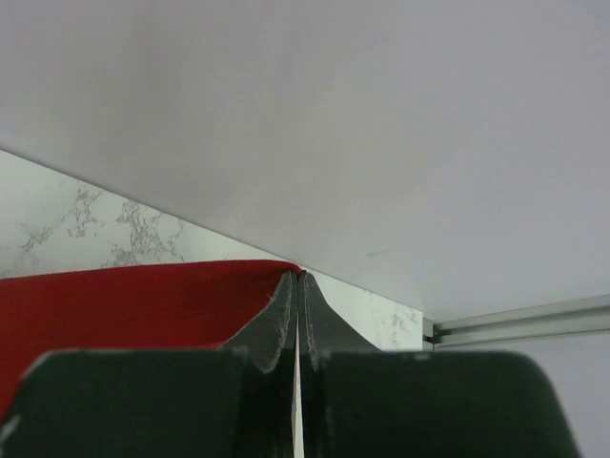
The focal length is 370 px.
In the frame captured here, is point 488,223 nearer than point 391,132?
No

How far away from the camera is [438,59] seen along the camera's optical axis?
17.4cm

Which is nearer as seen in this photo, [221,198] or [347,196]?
[347,196]

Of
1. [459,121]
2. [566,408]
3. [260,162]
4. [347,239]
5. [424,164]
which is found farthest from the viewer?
[566,408]

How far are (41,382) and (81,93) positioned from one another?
245mm

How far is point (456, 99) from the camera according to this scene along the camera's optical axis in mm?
192

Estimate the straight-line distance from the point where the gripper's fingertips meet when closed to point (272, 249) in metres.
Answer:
0.235

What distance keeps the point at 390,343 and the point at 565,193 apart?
0.260m

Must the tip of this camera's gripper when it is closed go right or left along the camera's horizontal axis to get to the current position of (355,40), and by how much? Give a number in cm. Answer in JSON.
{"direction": "right", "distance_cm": 2.6}

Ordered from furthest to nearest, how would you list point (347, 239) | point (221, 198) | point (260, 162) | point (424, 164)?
point (347, 239), point (221, 198), point (260, 162), point (424, 164)

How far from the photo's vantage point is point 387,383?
0.032 metres

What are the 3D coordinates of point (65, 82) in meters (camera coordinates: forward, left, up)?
(0.221, 0.143, 0.088)

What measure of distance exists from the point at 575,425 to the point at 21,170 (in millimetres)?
546

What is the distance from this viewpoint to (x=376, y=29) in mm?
166

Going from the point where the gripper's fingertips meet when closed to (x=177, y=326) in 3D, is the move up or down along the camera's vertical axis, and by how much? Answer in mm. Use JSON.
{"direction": "down", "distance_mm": 27}

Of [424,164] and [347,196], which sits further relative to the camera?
[347,196]

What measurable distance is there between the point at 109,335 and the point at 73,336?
2.4 centimetres

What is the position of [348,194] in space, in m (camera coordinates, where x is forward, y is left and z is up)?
(0.280, -0.034, 0.027)

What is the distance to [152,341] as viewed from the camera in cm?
18.5

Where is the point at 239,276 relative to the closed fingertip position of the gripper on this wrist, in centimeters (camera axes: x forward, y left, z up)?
(2.3, 2.7, -0.1)

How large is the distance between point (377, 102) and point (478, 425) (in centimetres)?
19.3

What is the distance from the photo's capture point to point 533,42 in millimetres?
160

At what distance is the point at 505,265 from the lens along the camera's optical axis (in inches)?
13.43

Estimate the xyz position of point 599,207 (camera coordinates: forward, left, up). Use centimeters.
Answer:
(25.0, -20.0, 1.5)

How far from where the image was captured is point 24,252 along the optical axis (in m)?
0.275

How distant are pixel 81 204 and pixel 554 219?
36.9 centimetres

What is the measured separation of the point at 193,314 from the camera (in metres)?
0.183
